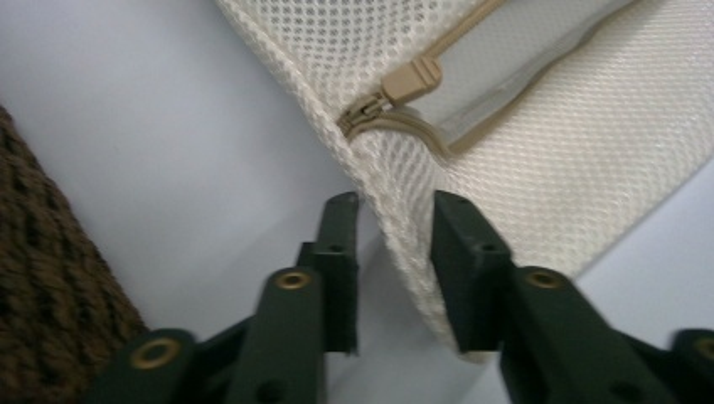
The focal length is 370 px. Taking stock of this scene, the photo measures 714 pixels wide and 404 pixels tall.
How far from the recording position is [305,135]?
144 mm

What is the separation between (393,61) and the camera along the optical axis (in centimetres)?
11.9

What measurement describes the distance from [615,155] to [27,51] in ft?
0.847

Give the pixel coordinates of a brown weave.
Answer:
(41, 278)

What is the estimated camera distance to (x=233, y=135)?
144mm

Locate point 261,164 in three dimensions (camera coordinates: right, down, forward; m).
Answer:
(-0.036, -0.014, 0.137)

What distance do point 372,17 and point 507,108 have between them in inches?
2.40

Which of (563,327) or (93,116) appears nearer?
(563,327)

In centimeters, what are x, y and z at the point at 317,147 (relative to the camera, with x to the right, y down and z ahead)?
(-1.5, -2.1, 14.2)

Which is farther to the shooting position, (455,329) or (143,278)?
(143,278)

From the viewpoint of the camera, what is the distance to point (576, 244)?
0.113 meters

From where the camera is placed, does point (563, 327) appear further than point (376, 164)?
No

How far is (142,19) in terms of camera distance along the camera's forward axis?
0.585 ft

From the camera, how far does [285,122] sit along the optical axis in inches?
5.80

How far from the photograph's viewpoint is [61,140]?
0.484 feet

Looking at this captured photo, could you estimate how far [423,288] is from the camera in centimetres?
9.4

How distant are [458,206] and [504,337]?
0.033 metres
